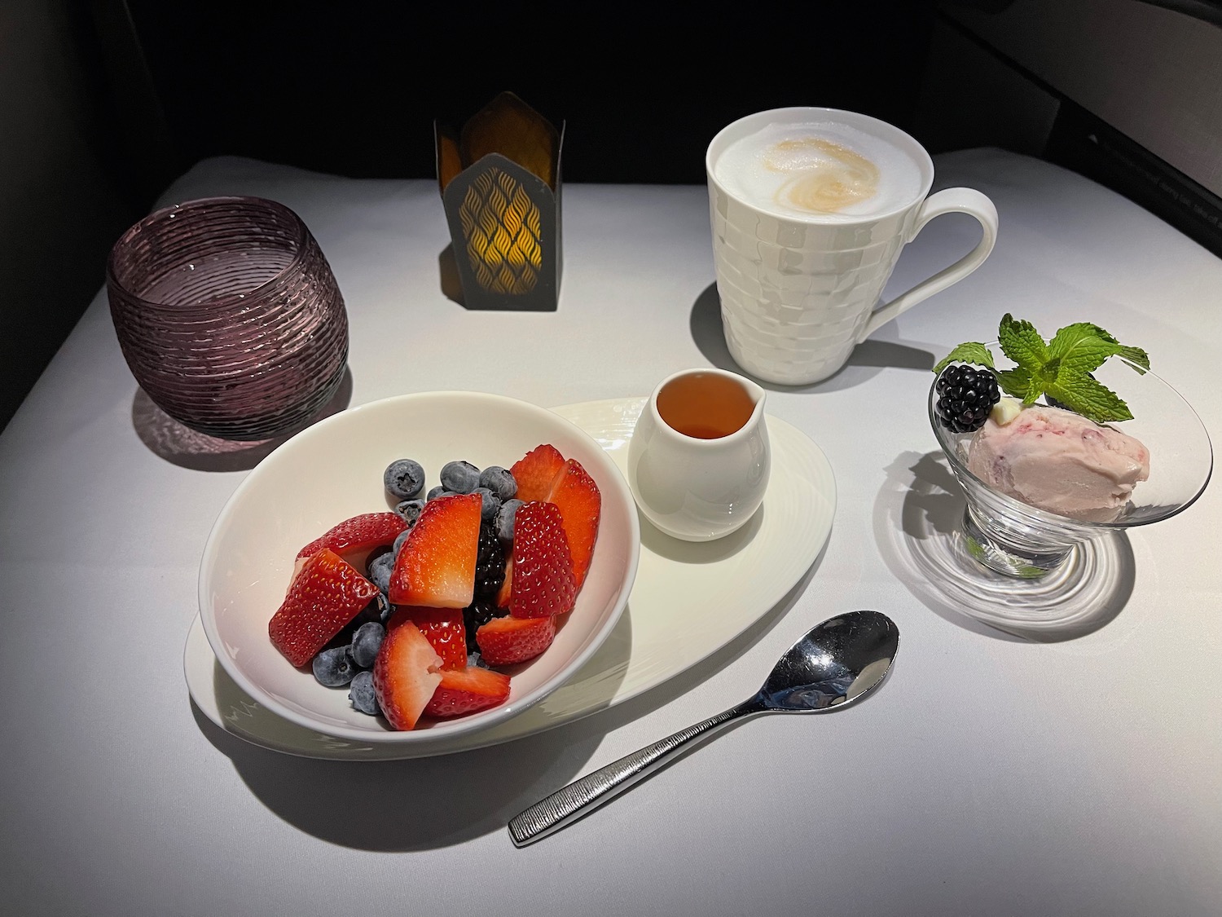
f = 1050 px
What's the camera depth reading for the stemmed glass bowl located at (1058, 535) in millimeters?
342mm
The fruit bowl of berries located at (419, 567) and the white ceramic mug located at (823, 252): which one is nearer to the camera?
the fruit bowl of berries
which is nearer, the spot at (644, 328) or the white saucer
the white saucer
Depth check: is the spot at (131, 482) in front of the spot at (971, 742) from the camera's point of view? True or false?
false
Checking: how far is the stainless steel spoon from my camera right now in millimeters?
332mm
